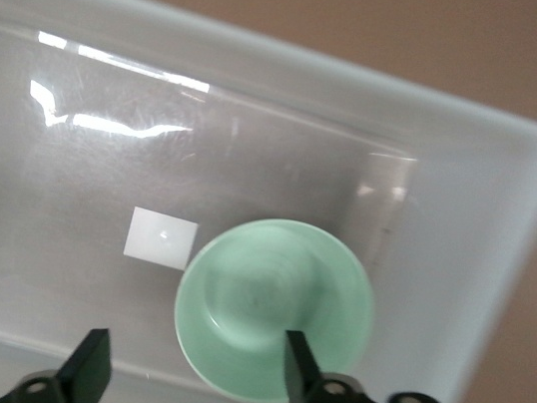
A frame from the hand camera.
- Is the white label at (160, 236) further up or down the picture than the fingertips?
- Up.
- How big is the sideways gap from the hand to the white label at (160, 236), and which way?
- Left by 0.032 meters.
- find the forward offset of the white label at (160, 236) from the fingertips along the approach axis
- Approximately 0.110 meters.
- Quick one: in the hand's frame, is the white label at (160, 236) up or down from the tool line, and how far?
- Up by 0.037 meters.
